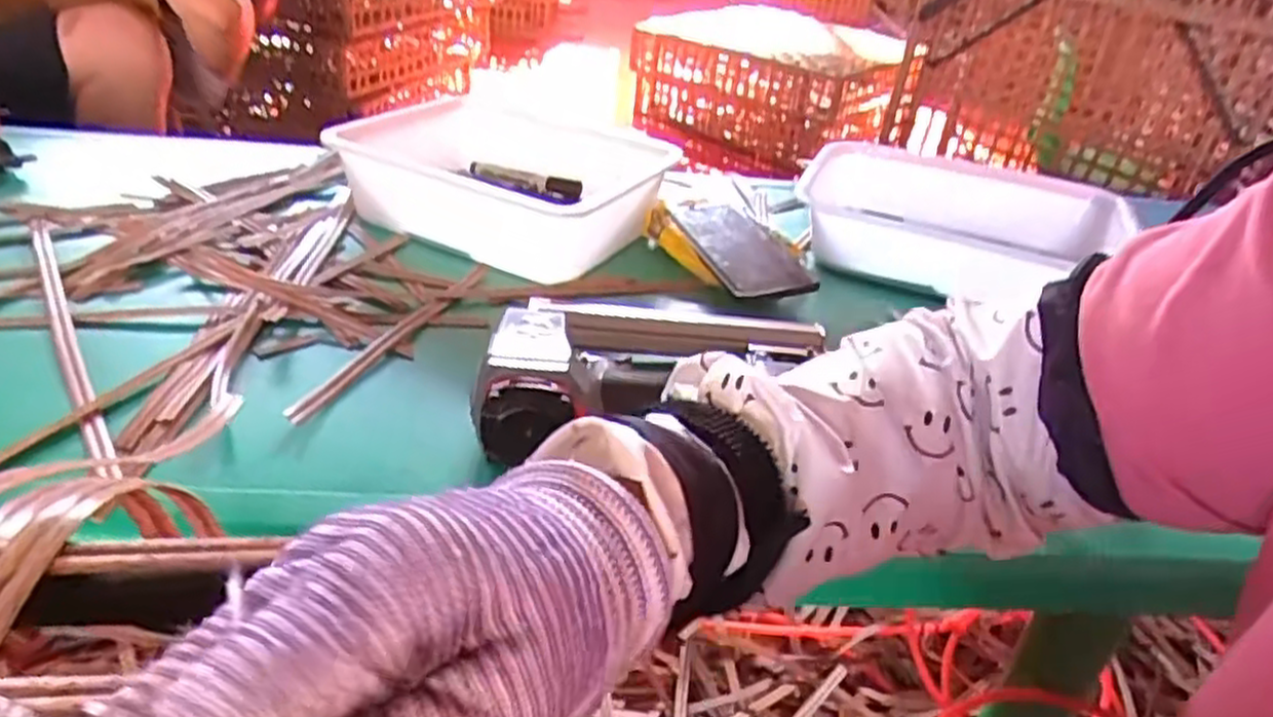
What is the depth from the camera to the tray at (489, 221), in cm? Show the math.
Edges: (319, 138), (655, 204)
Physical span across the view ≈ 31.0 cm
Span in the image = √((655 - 319)² + (204 - 138)²) = 342 px
Focal length ≈ 800 px
Distance = focal length · physical span / span in the image = 800 · 31.0 / 342 = 72.5 cm
